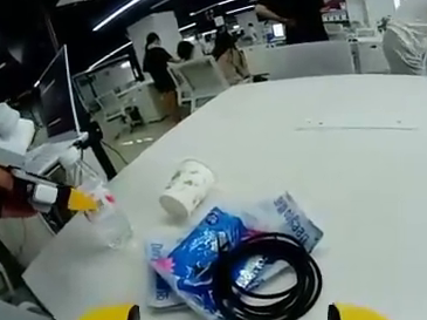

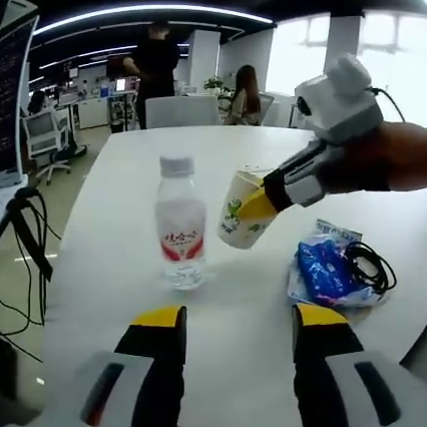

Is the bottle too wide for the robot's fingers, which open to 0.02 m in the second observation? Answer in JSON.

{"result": true}

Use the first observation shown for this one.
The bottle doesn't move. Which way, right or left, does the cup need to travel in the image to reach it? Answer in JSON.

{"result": "left"}

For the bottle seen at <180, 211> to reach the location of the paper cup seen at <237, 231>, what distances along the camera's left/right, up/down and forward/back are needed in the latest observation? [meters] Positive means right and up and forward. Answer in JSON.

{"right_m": 0.052, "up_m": -0.024, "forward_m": 0.053}

